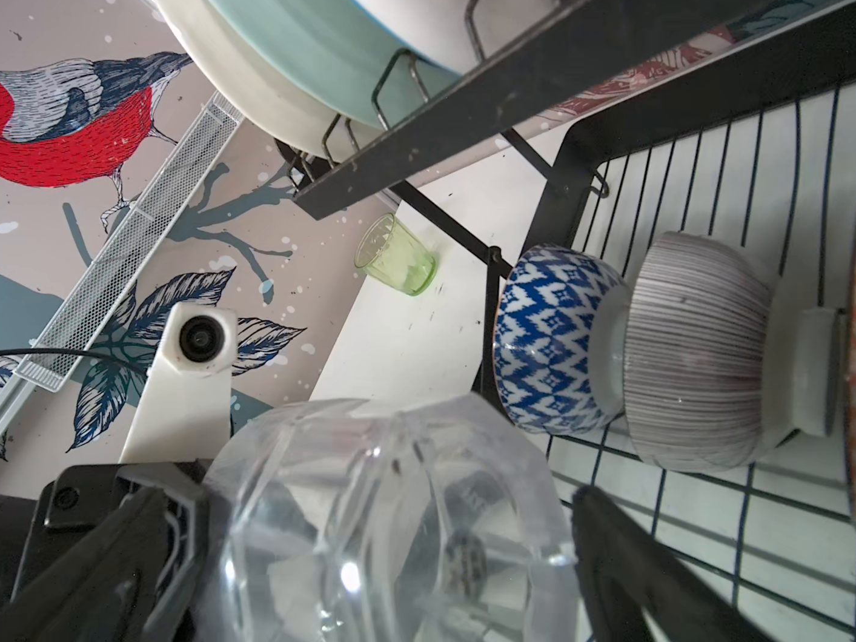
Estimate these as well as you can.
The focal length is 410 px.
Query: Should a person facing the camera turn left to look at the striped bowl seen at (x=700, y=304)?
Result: yes
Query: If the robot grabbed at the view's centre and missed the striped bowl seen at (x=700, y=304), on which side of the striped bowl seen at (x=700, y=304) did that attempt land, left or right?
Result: left
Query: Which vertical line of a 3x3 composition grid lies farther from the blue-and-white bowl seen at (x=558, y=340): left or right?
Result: left
